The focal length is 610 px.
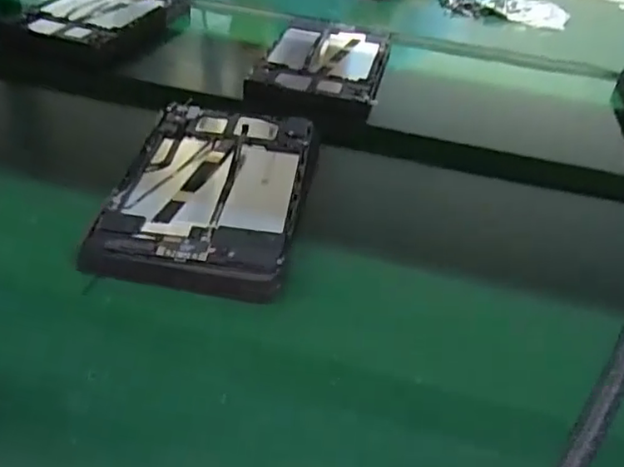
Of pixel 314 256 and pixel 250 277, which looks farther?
pixel 314 256

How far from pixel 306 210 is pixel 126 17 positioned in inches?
16.23

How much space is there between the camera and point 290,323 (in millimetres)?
445

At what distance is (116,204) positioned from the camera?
1.617 feet

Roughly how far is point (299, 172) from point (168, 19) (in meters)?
0.459

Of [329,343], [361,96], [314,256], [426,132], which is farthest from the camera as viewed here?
[426,132]

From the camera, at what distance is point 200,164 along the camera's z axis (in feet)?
1.816

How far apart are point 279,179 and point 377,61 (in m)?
0.323

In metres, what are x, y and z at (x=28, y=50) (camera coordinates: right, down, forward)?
(-0.344, -0.223, 0.741)

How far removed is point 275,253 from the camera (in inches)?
18.17

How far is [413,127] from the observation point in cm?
93.6

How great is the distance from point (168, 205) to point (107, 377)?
0.161m

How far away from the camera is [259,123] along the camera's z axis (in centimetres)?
61.7

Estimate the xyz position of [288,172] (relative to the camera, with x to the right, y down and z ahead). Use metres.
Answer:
(-0.021, -0.055, 0.553)

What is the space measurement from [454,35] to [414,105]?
0.595ft

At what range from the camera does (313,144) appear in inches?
24.56

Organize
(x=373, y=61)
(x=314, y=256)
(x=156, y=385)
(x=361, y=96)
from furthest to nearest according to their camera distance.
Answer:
(x=373, y=61) → (x=361, y=96) → (x=314, y=256) → (x=156, y=385)

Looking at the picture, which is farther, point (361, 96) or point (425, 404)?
point (361, 96)

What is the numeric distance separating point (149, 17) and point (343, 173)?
15.46 inches

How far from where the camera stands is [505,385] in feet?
1.406

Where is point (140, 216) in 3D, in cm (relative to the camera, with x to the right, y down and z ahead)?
(-13.7, -1.4, 48.8)

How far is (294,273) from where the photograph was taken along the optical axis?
0.480 metres

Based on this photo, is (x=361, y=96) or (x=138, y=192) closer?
(x=138, y=192)
